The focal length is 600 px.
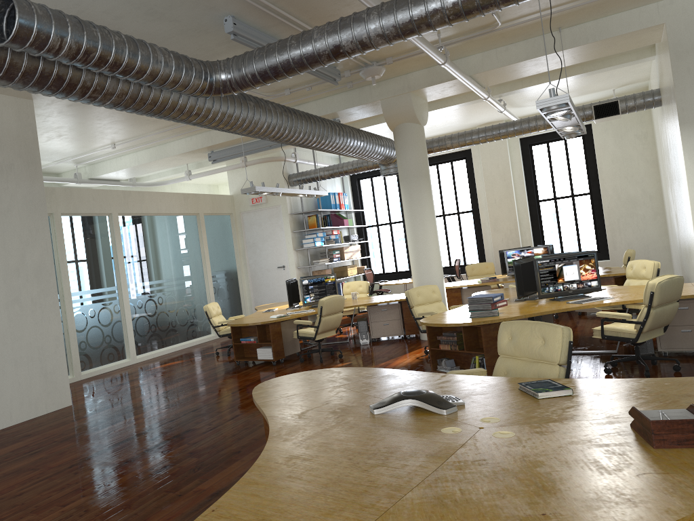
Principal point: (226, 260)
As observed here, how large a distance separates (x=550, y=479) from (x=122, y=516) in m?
3.05

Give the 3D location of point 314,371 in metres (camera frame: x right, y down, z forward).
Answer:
(0.72, 0.92, 5.00)

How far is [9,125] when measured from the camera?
8314mm

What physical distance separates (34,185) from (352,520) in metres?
7.43

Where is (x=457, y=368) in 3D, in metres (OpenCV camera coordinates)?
(2.75, 1.28, 7.19)

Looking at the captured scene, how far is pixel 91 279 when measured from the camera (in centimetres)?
1141

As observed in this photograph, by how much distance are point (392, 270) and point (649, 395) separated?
66.4 ft

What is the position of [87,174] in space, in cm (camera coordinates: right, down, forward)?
(-328, -201, 1411)

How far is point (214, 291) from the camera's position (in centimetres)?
1467

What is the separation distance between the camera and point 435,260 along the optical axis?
10178mm

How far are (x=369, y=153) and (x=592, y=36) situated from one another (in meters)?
3.75

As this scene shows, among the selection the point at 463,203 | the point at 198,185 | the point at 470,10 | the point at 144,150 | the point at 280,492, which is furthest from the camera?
the point at 463,203

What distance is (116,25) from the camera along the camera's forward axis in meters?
6.51

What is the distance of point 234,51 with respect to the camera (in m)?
7.77

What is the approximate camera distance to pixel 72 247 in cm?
1111

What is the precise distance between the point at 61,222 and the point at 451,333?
6.96m

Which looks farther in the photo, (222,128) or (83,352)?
(83,352)

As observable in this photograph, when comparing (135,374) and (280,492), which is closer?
(280,492)

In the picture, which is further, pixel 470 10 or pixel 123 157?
pixel 123 157

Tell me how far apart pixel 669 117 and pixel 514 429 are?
8712mm

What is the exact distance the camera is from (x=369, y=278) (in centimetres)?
1572

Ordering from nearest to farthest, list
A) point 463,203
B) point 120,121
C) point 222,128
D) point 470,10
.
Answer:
point 470,10 < point 222,128 < point 120,121 < point 463,203

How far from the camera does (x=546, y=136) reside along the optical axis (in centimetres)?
1505
